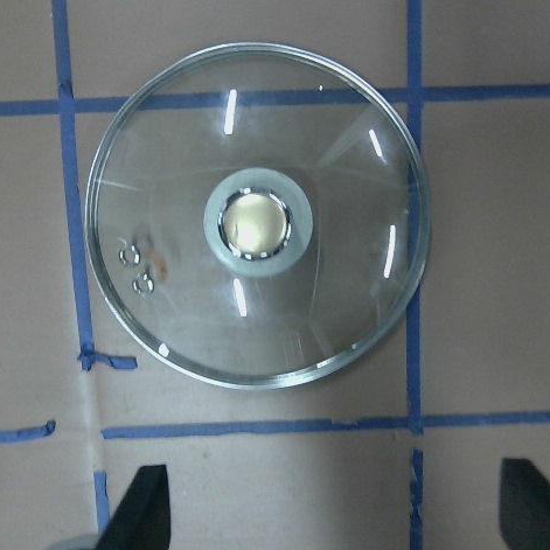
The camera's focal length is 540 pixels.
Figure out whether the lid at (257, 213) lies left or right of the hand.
Easy: left.
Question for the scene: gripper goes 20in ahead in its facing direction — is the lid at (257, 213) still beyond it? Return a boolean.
False
